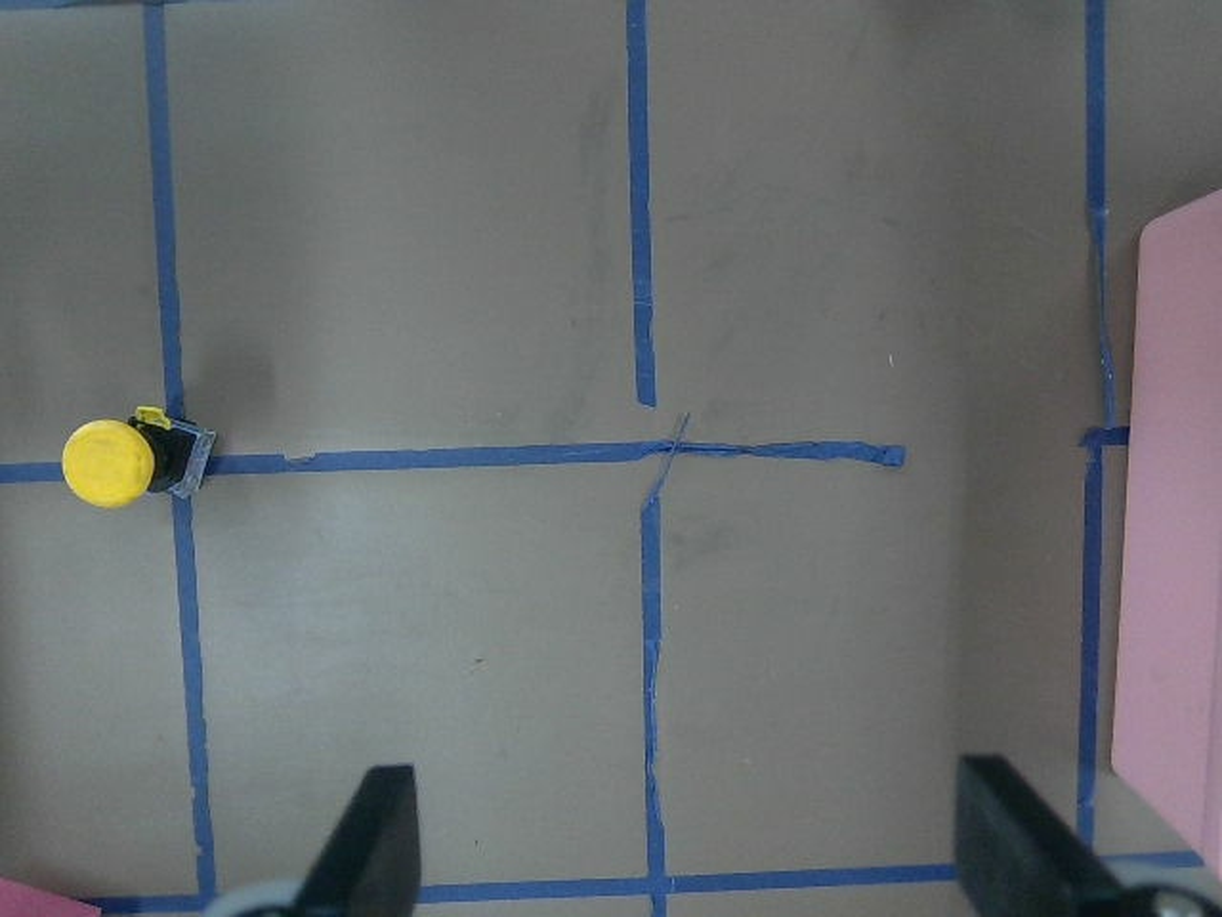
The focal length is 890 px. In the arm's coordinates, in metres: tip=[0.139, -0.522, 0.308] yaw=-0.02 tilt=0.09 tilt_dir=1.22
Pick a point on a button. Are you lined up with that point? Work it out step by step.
Button: at (117, 463)
Where the gripper would land: (626, 562)
Offset right in the image ≈ -0.219 m
Offset up in the image ≈ 0.058 m
Image right, in the arm's axes = (cos(yaw), sin(yaw)) = (cos(-0.02), sin(-0.02)) = (1.000, -0.020)
Image up, in the arm's axes = (-sin(yaw), cos(yaw)) = (0.020, 1.000)
Move = offset right × image right + offset up × image up = -0.219 × (1.000, -0.020) + 0.058 × (0.020, 1.000) = (-0.218, 0.062) m
Target = tip + move = (0.139, -0.522) + (-0.218, 0.062) = (-0.079, -0.460) m
Distance to move = √((-0.218)² + 0.062²) = 0.227 m
Lined up (within 0.02 m)? 0.227 ≥ 0.02, so no
